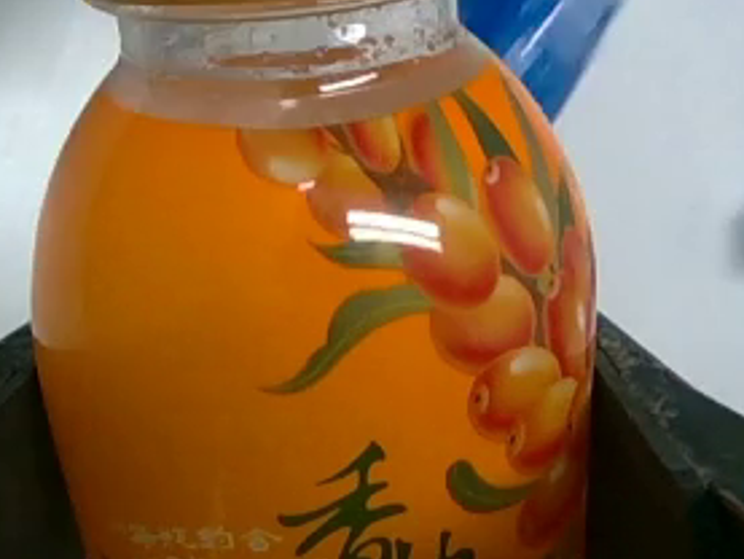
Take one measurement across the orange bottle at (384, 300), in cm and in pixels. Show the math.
True size ~ 5.7 cm
Opposite edges: (36, 300), (592, 300)
Apparent size = 592 - 36 = 556 px
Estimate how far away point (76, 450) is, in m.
0.108
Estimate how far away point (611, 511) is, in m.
0.112
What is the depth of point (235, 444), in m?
0.096
